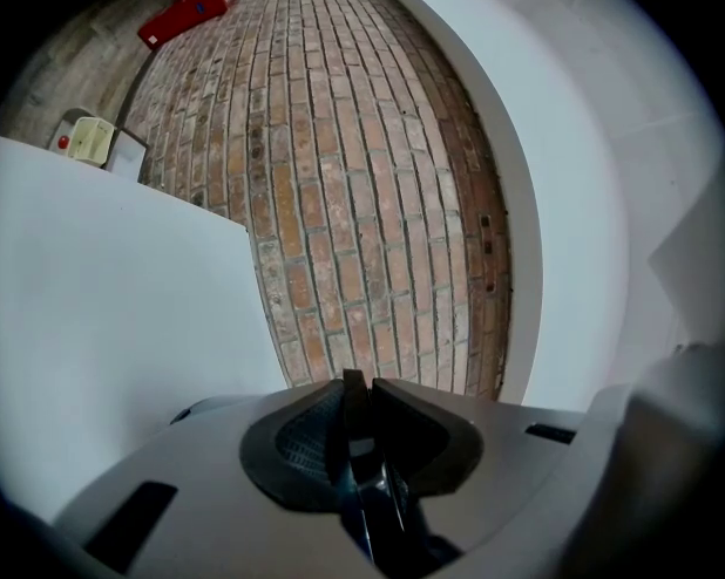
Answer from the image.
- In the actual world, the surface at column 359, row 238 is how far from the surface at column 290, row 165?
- 0.242 metres
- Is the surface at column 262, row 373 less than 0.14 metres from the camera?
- no
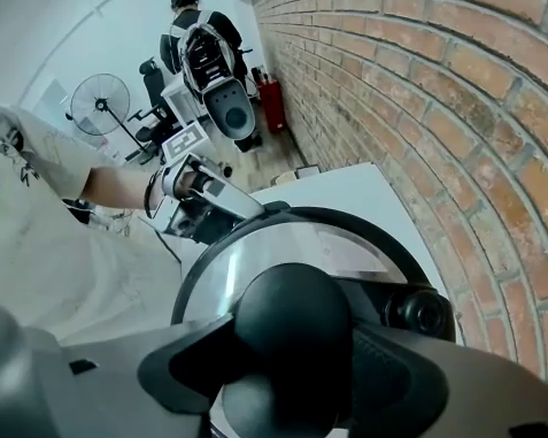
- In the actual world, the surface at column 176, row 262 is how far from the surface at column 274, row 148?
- 1.573 metres
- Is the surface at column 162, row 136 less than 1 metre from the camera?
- no
